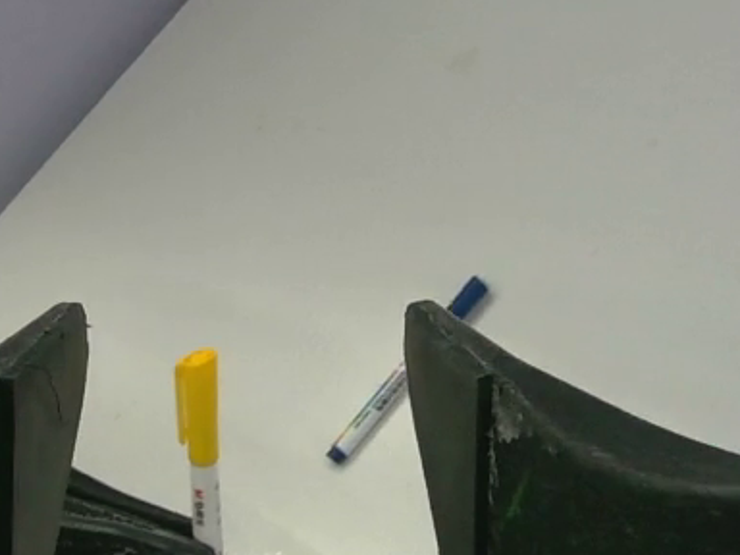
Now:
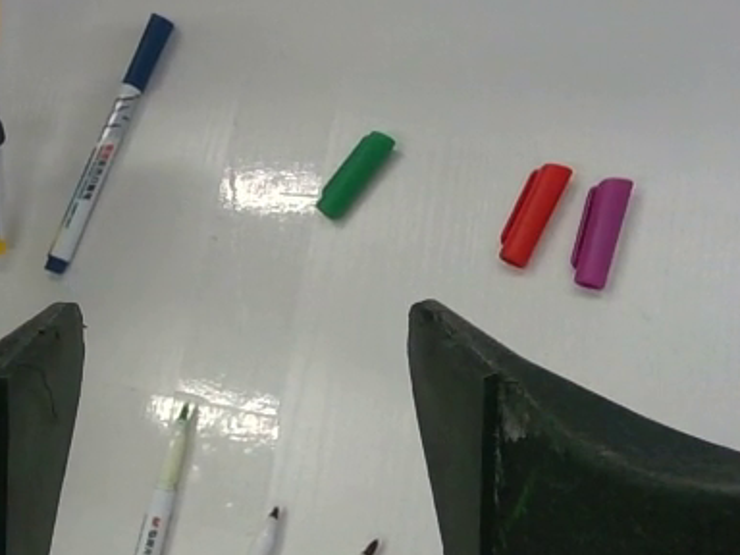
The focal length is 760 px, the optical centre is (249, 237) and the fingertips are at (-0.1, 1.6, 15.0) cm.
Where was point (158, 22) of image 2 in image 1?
[476, 283]
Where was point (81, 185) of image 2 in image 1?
[377, 398]
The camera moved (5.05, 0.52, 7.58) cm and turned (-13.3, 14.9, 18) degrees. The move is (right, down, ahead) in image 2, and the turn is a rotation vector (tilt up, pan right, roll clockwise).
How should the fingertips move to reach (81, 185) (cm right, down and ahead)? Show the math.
In image 1: (377, 398)
Lens distortion: small
Corrected for the turn = (377, 398) rotated by (13.3, -14.9, -18) degrees = (195, 205)
Disparity in x = 195 - 81 = 114 px
Pixels from centre = 195 - 249 = -54 px
Depth = (focal length * move right - pixels from centre * move ahead) / disparity = (760 * 5.05 - (-54) * 7.58) / 114 = (3838 - (-409.32)) / 114 = 4247.32 / 114 = 37.3 cm
Right of the camera = (x - centre x) * depth / focal length = (81 - 249) * 37.3 / 760 = -8.2 cm
Down from the camera = (y - centre y) * depth / focal length = (185 - 237) * 37.3 / 760 = -2.6 cm
Offset = (right, down, depth) - fingertips = (-8.2, -2.6, 37.3) - (-0.1, 1.6, 15.0) = (-8.1, -4.2, 22.3) cm
Is that point where the fingertips would close? no
